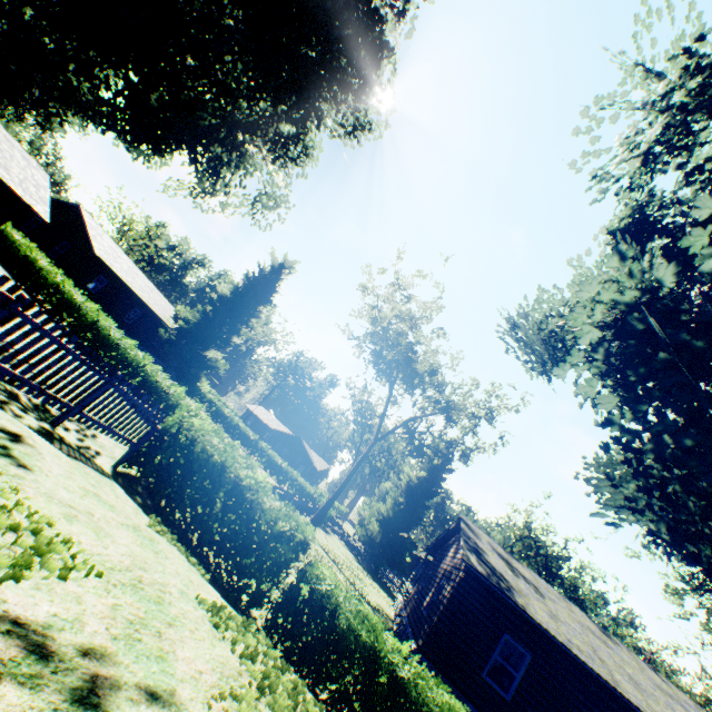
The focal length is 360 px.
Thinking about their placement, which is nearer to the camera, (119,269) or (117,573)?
(117,573)

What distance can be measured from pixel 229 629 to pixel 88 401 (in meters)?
5.54

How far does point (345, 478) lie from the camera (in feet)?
91.0

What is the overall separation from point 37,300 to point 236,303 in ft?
64.1

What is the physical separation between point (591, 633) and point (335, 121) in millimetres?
24422

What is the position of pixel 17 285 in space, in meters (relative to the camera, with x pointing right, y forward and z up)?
(-5.06, 5.32, 1.05)

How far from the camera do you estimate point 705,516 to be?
26.2 feet

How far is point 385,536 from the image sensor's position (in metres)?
36.8

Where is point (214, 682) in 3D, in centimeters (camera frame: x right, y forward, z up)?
(-113, 284, -260)

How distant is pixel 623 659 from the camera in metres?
14.3

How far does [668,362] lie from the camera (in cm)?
707

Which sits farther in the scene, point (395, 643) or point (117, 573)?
point (395, 643)

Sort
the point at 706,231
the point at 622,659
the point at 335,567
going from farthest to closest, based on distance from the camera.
1. the point at 335,567
2. the point at 622,659
3. the point at 706,231

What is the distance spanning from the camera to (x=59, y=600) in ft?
7.74

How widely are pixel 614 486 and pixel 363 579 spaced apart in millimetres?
21885

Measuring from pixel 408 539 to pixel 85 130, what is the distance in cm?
4083

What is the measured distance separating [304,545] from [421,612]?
11232 millimetres

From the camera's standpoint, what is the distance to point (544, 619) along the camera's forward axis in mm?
12484

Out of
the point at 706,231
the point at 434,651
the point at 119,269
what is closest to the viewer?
the point at 706,231

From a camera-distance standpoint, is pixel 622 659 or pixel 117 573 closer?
pixel 117 573

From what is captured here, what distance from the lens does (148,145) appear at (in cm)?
1922

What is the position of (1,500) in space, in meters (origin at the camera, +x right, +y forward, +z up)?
(-2.93, 2.95, -1.19)

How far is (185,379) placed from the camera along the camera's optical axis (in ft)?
122
